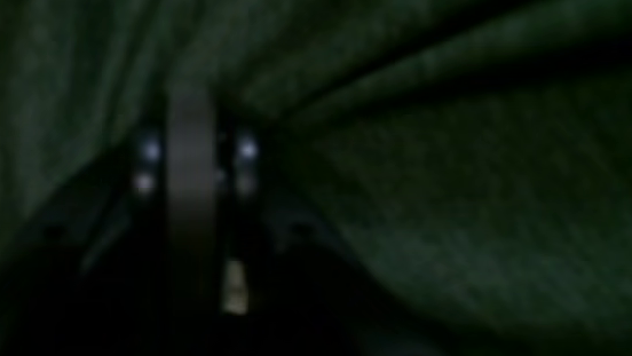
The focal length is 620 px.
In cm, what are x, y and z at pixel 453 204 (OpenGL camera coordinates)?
(2.3, -0.5, -11.6)

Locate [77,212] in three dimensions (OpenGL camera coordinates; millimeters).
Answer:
(-35, -5, -87)

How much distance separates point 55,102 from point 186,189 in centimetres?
5.0

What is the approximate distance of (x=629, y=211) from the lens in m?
0.119

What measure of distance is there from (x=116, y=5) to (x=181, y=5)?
0.017 m

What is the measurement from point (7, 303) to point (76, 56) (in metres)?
0.075

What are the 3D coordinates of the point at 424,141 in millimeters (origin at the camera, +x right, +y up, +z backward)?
(18, 7, -118)

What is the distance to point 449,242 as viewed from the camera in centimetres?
11.5

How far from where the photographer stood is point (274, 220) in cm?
9.1

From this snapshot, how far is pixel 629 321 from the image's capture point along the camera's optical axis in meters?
0.111

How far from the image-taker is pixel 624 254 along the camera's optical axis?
11.6cm

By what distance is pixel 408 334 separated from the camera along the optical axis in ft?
0.239

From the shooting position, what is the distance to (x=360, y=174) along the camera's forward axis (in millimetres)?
119

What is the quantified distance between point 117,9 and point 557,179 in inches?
3.67

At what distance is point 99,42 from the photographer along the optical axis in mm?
131

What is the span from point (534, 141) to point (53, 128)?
9.4 cm

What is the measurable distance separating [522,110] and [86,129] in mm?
86

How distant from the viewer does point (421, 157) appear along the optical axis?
11.8cm
